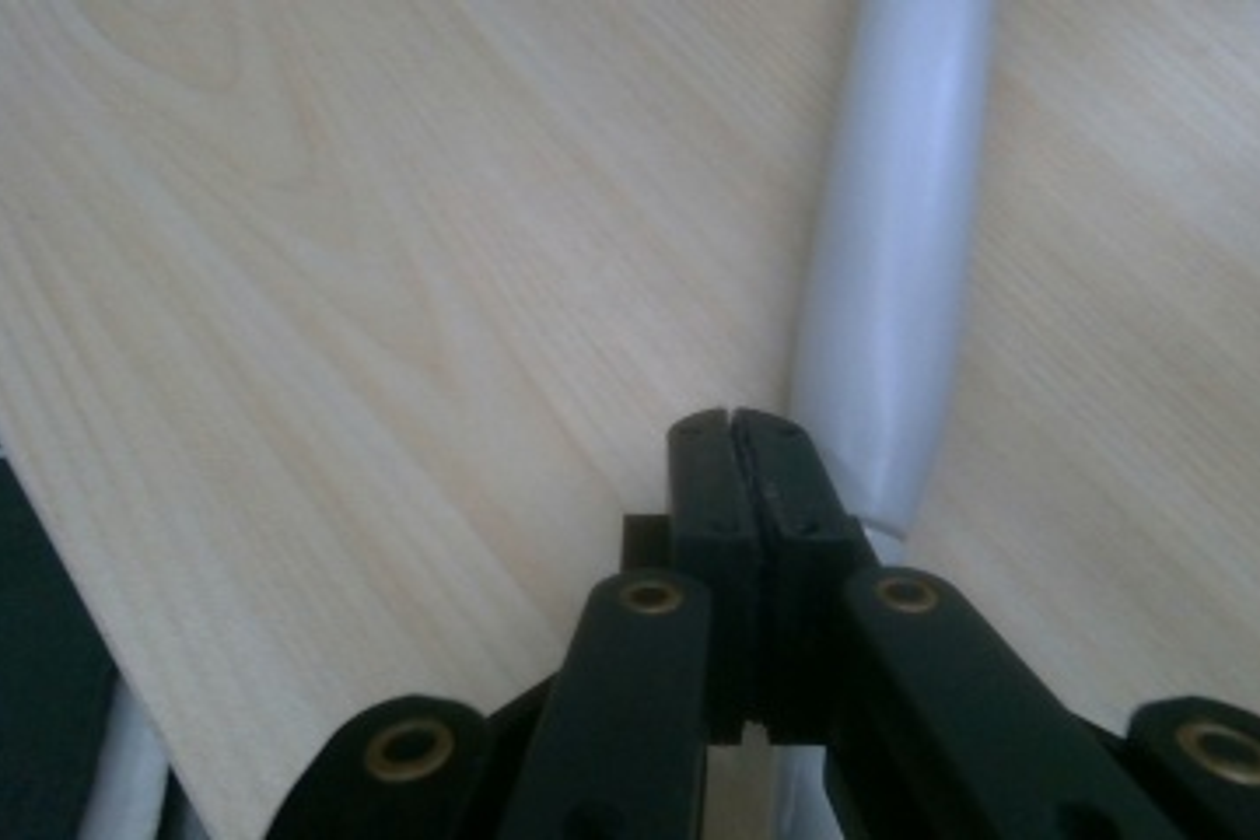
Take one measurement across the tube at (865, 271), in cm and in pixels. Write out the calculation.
Actual size ~ 2.6 cm
Edge pixels: (812, 265), (962, 284)
Size in pixels = sqrt((962 - 812)**2 + (284 - 265)**2) = 151 px
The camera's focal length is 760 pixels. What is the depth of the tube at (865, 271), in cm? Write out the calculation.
Depth = focal length * actual size / size in pixels = 760 * 2.6 / 151 = 13.1 cm
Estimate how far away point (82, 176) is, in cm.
14.0
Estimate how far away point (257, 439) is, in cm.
12.4
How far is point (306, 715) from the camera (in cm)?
10.9
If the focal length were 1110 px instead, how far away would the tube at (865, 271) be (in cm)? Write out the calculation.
Depth = focal length * actual size / size in pixels = 1110 * 2.6 / 151 = 19.1 cm
